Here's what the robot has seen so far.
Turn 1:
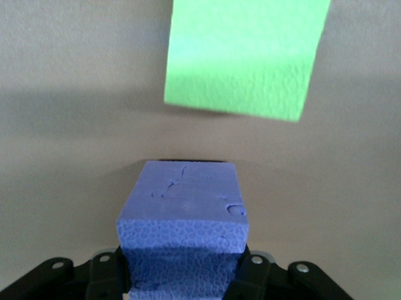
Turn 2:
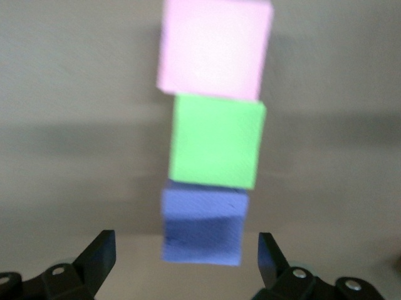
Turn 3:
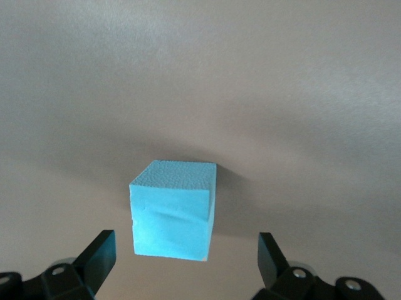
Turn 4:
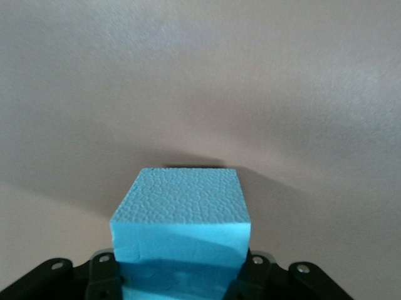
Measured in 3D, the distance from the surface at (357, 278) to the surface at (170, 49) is 21.4 cm.
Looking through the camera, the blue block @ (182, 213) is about 10.8 cm away.
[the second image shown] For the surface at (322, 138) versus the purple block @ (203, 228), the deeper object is the surface at (322, 138).
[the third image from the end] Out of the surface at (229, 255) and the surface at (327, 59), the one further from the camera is the surface at (327, 59).
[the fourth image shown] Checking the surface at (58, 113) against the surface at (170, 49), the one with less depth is the surface at (170, 49).
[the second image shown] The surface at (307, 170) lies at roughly 23.3 cm from the camera.
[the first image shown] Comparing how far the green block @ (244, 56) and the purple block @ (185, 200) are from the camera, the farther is the purple block.
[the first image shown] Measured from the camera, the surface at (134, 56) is 14.6 cm away.
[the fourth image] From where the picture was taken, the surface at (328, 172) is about 16.0 cm away.
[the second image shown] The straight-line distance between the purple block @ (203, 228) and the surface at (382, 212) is 20.0 cm.
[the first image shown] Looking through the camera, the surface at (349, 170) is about 17.8 cm away.
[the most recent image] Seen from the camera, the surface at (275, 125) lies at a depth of 15.5 cm.
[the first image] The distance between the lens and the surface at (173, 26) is 9.1 cm.
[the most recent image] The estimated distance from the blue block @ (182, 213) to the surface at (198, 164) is 6.4 cm.
